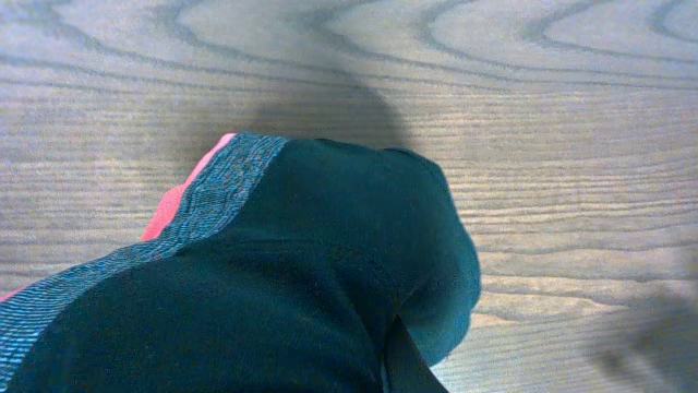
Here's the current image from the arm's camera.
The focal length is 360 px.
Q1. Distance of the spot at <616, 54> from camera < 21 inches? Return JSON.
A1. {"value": true}

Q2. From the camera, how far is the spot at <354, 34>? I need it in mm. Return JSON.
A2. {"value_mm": 290}

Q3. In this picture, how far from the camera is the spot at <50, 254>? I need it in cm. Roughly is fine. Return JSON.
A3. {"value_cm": 24}

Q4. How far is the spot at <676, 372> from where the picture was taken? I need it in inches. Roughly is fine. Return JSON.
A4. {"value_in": 11}

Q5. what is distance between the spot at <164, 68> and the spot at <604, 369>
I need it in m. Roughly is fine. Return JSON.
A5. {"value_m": 0.42}

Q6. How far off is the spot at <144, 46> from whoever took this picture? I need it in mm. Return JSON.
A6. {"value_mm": 264}

